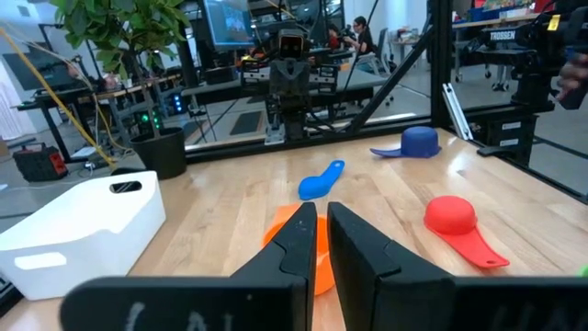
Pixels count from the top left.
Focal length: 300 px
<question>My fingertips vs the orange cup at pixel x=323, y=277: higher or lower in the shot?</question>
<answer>Higher</answer>
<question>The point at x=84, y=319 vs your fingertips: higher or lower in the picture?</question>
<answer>Lower</answer>
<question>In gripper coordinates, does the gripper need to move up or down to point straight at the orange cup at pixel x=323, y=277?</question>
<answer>Down</answer>
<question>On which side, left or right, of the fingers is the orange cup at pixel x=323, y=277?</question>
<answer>Right</answer>
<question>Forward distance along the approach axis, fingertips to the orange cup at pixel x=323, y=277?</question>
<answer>Roughly 6.3 in</answer>
